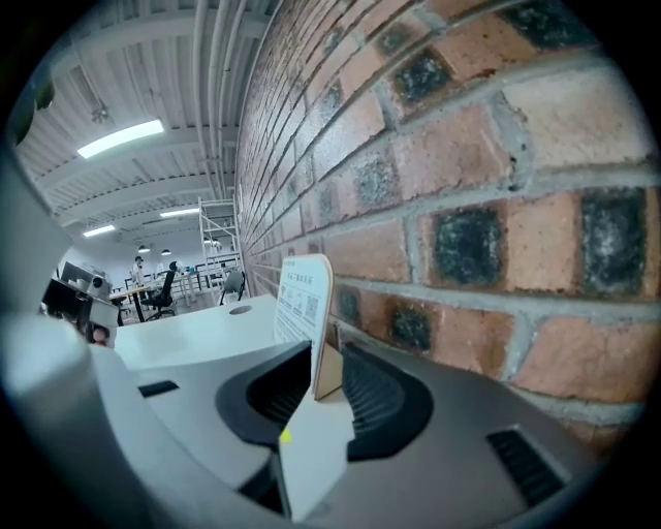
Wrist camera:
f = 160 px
> Is point [211, 147] less than 40 inches out from the lens?
Nope
> Is point [394, 126] less than 8.2 inches out from the lens?
Yep
> Is point [213, 356] less than 5 inches out from the lens?
Nope
> Is point [405, 277] less than 2 inches out from the lens?
Nope
> Is point [400, 144] less than 8 inches out from the lens?
Yep
> Is point [389, 138] less than 2.9 inches out from the lens?
Nope
> Say the depth of point [468, 300]. A rough figure will do.
About 3 inches from the camera.
> What distance is there between point [400, 144] and point [405, 277]? A rough figure will do.
roughly 4 inches
